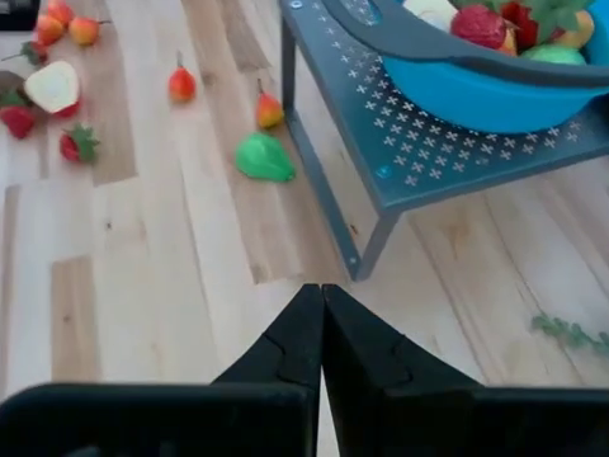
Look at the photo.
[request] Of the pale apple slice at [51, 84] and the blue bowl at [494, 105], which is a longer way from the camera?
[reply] The pale apple slice
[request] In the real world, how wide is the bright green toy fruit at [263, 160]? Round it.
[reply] 5 centimeters
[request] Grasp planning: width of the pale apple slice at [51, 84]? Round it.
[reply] 5 centimeters
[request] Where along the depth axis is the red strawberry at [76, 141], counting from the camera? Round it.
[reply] 41 centimeters
